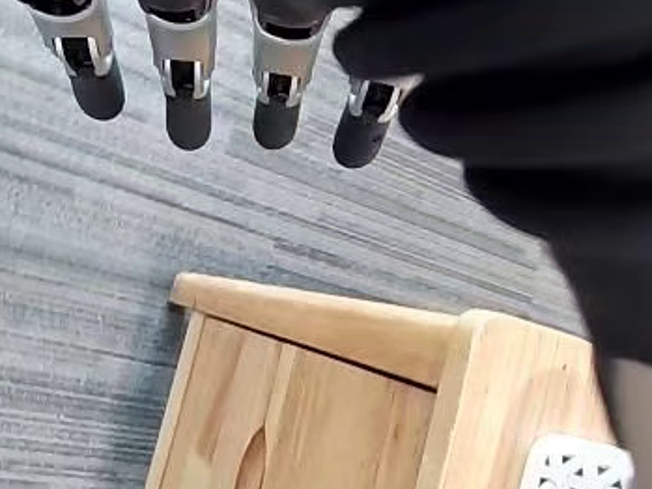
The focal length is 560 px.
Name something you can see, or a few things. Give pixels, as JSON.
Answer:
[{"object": "stand", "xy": [297, 480]}]

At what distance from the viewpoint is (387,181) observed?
2.455 feet

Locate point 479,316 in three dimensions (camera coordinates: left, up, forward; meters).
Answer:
(-0.069, -0.033, 0.265)

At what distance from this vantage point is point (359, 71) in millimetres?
69

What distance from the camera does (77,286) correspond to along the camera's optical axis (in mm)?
572

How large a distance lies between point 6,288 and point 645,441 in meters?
0.586

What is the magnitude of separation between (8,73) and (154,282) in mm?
256

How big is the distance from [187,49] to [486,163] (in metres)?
0.105

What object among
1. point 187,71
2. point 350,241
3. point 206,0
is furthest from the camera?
point 350,241

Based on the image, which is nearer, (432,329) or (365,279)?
(432,329)

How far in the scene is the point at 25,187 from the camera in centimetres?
54.6

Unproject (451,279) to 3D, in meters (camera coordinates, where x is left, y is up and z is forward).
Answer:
(-0.173, -0.047, 0.805)

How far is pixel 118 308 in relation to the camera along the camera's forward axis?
0.592 meters

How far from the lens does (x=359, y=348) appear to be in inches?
13.32

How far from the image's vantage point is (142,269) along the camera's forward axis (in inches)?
23.70

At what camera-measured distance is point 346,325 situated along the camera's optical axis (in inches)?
13.90

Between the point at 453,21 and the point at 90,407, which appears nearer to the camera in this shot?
the point at 453,21

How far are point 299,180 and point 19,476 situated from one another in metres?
0.432
